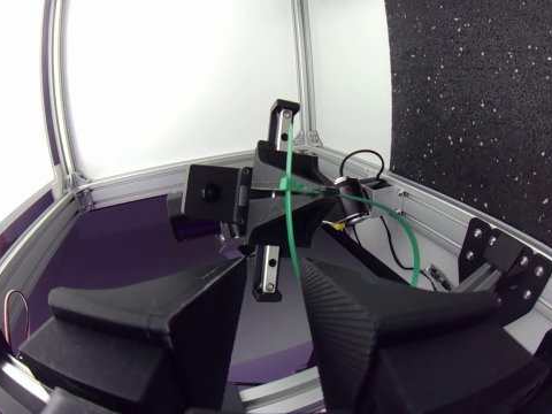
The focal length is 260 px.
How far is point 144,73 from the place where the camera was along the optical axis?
1.950ft

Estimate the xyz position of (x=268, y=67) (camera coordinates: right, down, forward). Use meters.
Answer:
(-0.023, -0.420, 0.708)

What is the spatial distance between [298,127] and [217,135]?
0.835ft

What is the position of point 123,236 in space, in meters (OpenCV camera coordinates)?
(-1.674, 0.341, 2.523)

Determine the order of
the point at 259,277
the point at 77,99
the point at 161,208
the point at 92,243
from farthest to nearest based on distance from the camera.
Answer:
the point at 161,208 > the point at 92,243 > the point at 77,99 > the point at 259,277

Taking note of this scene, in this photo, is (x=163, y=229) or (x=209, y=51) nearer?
(x=209, y=51)

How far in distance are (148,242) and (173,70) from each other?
2.145 metres

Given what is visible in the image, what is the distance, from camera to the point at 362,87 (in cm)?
52.7

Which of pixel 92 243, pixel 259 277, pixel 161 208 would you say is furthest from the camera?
pixel 161 208

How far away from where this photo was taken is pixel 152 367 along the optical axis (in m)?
0.034

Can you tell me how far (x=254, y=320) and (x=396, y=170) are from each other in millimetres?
1198

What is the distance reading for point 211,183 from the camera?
208 mm

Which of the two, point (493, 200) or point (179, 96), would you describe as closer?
point (493, 200)

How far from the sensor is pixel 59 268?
1830mm

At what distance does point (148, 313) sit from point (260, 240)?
14.7 cm

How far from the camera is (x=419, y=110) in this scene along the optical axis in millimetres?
388

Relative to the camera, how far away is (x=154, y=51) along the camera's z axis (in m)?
0.580

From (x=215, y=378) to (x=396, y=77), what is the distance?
516mm

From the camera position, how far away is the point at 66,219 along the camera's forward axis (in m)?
0.513

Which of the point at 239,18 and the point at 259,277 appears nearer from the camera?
the point at 259,277

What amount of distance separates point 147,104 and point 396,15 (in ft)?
2.147

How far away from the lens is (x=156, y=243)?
7.708 ft

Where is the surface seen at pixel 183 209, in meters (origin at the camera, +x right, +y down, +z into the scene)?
(-0.076, 0.003, 0.206)
